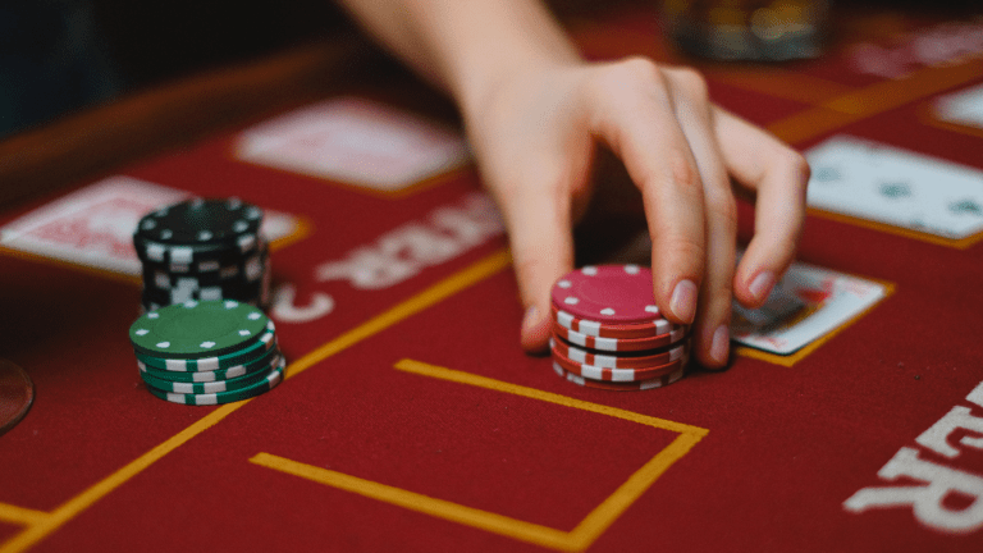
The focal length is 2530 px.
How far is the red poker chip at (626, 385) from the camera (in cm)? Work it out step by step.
Opposite edges: (554, 371), (682, 376)
Actual size ≈ 3.6 cm
Size in the image = √((682 − 554)² + (376 − 371)²) = 128 px
Distance = focal length × actual size ÷ size in the image = 2530 × 3.6 ÷ 128 = 71.2 cm
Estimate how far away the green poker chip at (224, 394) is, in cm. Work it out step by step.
Opposite edges: (150, 392), (285, 364)
Actual size ≈ 3.8 cm
Size in the image = √((285 − 150)² + (392 − 364)²) = 138 px
Distance = focal length × actual size ÷ size in the image = 2530 × 3.8 ÷ 138 = 69.7 cm
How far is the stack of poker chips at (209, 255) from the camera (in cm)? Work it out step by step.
Opposite edges: (134, 249), (269, 249)
Actual size ≈ 3.9 cm
Size in the image = 269 − 134 = 135 px
Distance = focal length × actual size ÷ size in the image = 2530 × 3.9 ÷ 135 = 73.1 cm
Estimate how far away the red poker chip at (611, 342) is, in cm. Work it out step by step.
Opposite edges: (553, 332), (686, 335)
Actual size ≈ 3.7 cm
Size in the image = √((686 − 553)² + (335 − 332)²) = 133 px
Distance = focal length × actual size ÷ size in the image = 2530 × 3.7 ÷ 133 = 70.4 cm
